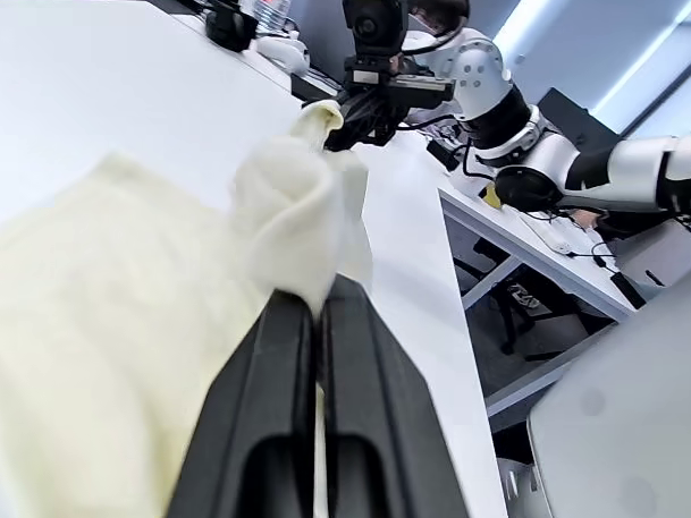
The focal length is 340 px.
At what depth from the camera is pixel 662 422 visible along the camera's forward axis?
24.6 cm

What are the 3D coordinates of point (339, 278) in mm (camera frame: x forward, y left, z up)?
(78, 1, -4)

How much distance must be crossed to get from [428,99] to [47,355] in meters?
0.314

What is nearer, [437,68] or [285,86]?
[437,68]

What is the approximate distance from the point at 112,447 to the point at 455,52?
16.40 inches

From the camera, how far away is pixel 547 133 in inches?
16.00

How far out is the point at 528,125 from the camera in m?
0.393

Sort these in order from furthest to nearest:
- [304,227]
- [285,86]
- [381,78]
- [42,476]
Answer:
[285,86], [381,78], [42,476], [304,227]

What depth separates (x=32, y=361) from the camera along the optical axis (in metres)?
0.175

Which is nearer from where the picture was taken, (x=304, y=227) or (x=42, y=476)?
(x=304, y=227)

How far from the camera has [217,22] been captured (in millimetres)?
739

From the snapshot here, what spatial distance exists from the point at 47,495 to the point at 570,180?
491mm

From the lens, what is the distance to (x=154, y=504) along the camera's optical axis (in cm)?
15.7

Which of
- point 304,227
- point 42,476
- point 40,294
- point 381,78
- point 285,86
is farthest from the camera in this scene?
point 285,86

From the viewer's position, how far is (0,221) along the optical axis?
0.228m

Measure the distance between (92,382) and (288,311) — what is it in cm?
17.4

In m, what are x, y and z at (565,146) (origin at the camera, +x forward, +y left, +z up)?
(0.400, -0.251, 0.127)

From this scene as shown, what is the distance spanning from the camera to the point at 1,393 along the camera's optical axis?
15.9 centimetres

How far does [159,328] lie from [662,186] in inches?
17.73

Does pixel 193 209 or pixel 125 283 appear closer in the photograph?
pixel 125 283

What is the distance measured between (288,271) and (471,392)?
0.326 metres

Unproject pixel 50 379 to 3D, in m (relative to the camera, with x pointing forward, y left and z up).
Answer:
(0.173, 0.152, -0.062)

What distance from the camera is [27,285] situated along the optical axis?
203mm
